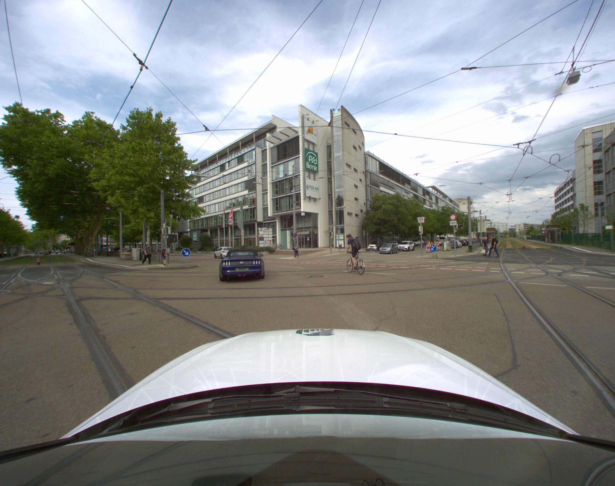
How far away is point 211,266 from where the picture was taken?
17.5 meters

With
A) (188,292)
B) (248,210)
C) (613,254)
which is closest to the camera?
(188,292)

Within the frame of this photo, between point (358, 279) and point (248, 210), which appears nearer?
point (358, 279)

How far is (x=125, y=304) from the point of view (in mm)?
6260

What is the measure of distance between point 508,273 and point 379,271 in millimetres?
5287

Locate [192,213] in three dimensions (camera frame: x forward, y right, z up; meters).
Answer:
(24.70, -12.77, 3.02)

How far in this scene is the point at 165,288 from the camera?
857 centimetres

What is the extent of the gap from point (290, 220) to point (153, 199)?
25228 mm

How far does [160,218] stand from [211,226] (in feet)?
128

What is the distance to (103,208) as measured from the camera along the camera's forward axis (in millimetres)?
36652

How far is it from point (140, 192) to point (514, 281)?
84.6ft

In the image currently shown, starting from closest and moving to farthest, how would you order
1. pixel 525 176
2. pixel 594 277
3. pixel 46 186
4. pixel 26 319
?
pixel 26 319 → pixel 594 277 → pixel 525 176 → pixel 46 186

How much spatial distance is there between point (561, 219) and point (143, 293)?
235 feet

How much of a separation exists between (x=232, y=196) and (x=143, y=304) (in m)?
53.1

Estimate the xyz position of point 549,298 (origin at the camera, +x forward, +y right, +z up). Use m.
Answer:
(5.60, 5.80, -1.36)

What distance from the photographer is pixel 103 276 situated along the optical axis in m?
13.3

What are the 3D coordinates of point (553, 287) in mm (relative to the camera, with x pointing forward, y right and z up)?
(6800, 7139, -1341)

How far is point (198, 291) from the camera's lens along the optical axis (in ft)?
25.2

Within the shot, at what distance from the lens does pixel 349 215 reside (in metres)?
40.9

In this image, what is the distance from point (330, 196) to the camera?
4456 centimetres

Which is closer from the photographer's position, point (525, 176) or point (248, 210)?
point (525, 176)

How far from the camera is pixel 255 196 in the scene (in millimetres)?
49625

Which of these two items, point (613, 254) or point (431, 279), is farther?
point (613, 254)
